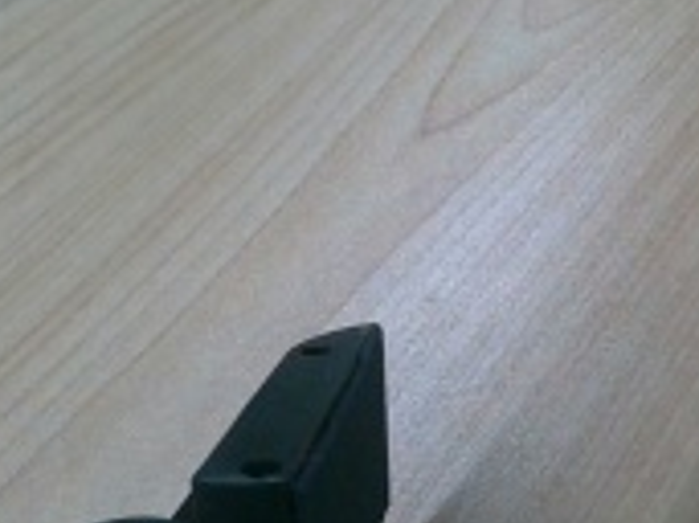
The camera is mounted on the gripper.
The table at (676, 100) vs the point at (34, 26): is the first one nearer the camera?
Yes
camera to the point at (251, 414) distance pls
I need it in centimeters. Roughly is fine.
Approximately 8cm
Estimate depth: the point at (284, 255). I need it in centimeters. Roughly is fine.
Approximately 14cm
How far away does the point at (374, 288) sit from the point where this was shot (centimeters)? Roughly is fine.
Approximately 14cm
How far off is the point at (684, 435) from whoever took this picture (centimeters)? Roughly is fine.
Approximately 11cm
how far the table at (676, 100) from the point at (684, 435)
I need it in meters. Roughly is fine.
Approximately 0.06m
